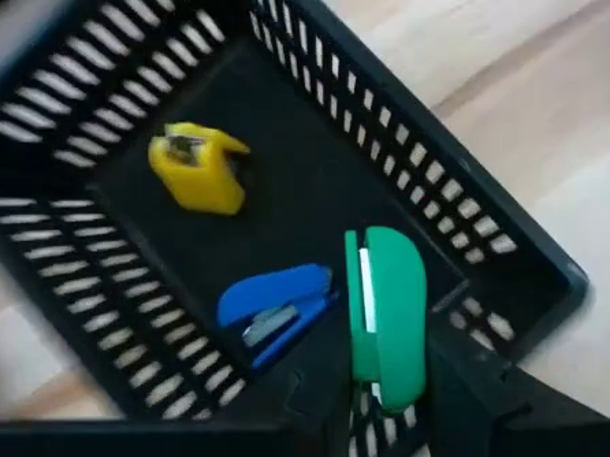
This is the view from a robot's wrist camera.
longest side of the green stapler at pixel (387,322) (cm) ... 4.0
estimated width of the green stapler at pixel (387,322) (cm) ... 1.6
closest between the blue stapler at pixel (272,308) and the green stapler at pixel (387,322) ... green stapler
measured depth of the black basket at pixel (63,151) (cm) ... 15.8
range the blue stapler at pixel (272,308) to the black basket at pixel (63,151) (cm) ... 9.5
